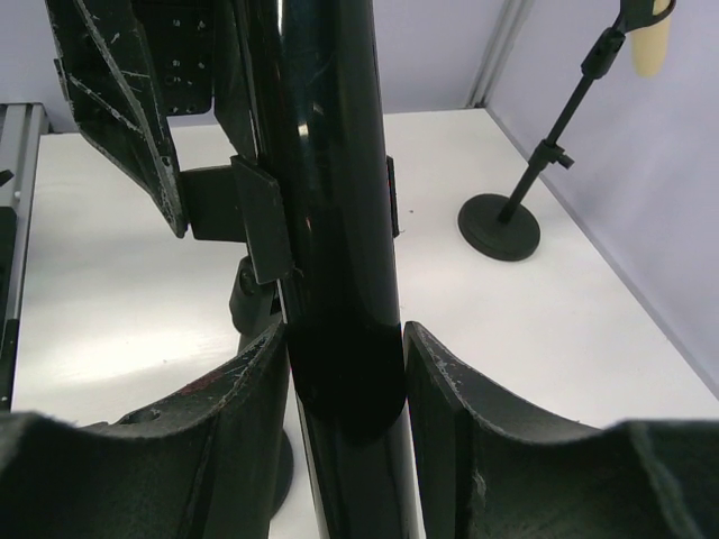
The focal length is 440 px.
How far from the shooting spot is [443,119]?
2.478 feet

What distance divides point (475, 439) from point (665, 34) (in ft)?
1.67

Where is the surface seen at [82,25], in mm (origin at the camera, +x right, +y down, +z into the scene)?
(-102, -91, 160)

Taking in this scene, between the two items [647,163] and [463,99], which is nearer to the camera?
[647,163]

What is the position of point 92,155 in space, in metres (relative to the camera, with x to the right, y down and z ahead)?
(-0.351, -0.155, 0.573)

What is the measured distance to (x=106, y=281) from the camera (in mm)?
465

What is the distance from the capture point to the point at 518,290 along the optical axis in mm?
550

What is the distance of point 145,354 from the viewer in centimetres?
42.5

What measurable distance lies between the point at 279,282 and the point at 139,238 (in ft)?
1.47

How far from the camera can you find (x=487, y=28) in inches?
29.28

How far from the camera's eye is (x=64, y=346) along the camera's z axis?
1.363ft

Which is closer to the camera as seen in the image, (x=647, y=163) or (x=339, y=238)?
(x=339, y=238)

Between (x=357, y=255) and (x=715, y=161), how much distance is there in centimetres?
56.9

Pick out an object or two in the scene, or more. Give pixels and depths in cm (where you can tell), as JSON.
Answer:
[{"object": "stand clip", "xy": [242, 208]}, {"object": "white counter", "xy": [584, 326], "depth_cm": 53.2}, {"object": "microphone", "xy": [336, 168], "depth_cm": 10.7}]

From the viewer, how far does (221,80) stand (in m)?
0.20

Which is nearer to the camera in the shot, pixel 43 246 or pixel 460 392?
pixel 460 392

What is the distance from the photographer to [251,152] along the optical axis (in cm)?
18.5

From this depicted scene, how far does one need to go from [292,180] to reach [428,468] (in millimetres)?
76
